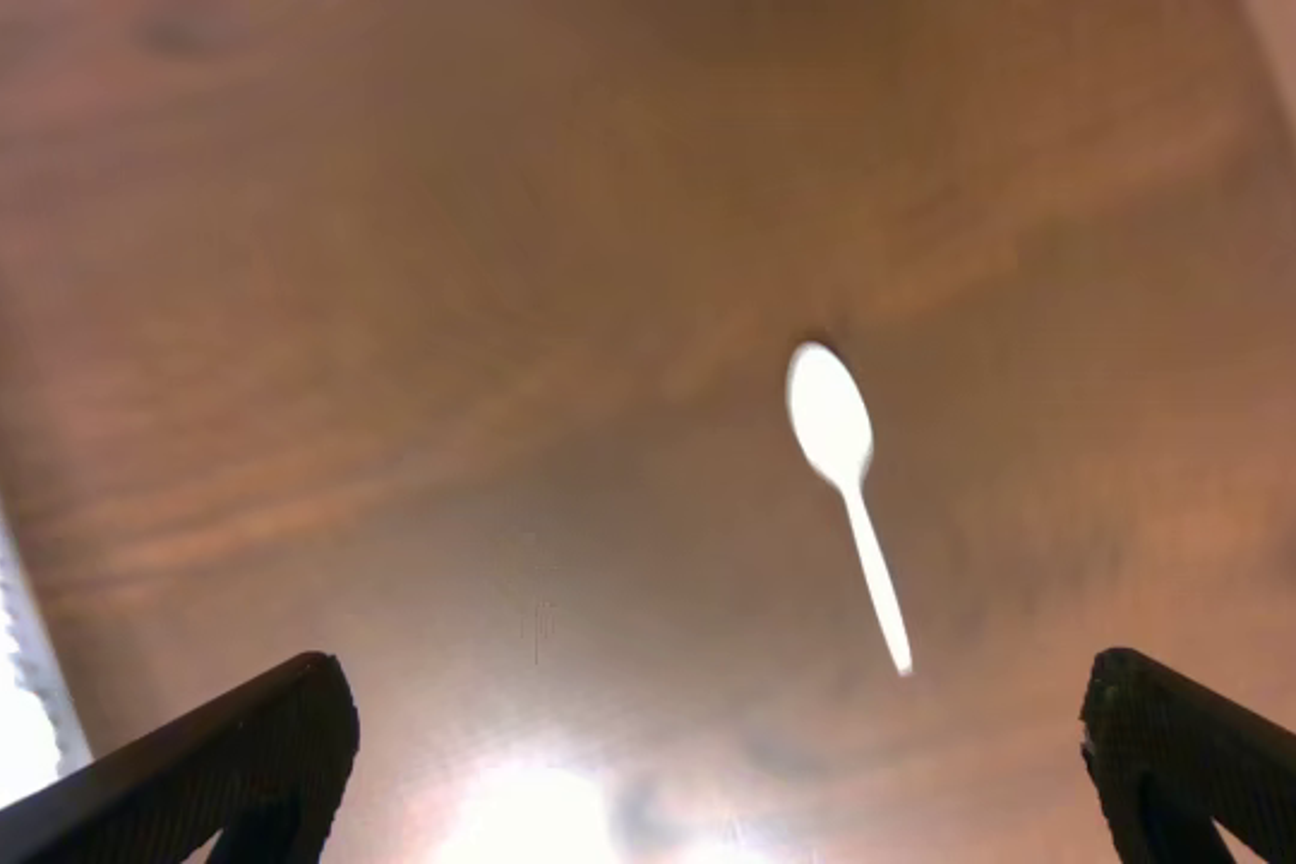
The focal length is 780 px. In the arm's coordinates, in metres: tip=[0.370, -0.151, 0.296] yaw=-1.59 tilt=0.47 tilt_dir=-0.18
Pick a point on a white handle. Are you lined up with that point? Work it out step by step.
White handle: at (879, 579)
Where the gripper would land: (657, 516)
Gap right in the picture ≈ 0.118 m
Gap up in the picture ≈ -0.034 m
Picture right, in the arm's axes = (cos(yaw), sin(yaw)) = (cos(-1.59), sin(-1.59)) = (-0.019, -1.000)
Picture up, in the arm's axes = (-sin(yaw), cos(yaw)) = (1.000, -0.019)
Move = gap right × picture right + gap up × picture up = 0.118 × (-0.019, -1.000) + (-0.034) × (1.000, -0.019) = (-0.036, -0.117) m
New position = tip + move = (0.370, -0.151) + (-0.036, -0.117) = (0.334, -0.268) m
Length of the move = √((-0.036)² + (-0.117)²) = 0.122 m
Lined up (within 0.02 m)? 0.122 ≥ 0.02, so no
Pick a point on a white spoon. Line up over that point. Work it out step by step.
White spoon: at (824, 404)
Where the gripper would land: (657, 516)
Gap right in the picture ≈ 0.087 m
Gap up in the picture ≈ 0.059 m
Picture right, in the arm's axes = (cos(yaw), sin(yaw)) = (cos(-1.59), sin(-1.59)) = (-0.019, -1.000)
Picture up, in the arm's axes = (-sin(yaw), cos(yaw)) = (1.000, -0.019)
Move = gap right × picture right + gap up × picture up = 0.087 × (-0.019, -1.000) + 0.059 × (1.000, -0.019) = (0.057, -0.088) m
New position = tip + move = (0.370, -0.151) + (0.057, -0.088) = (0.427, -0.239) m
Length of the move = √(0.057² + (-0.088)²) = 0.105 m
Lined up already (within 0.02 m)? 0.105 ≥ 0.02, so no
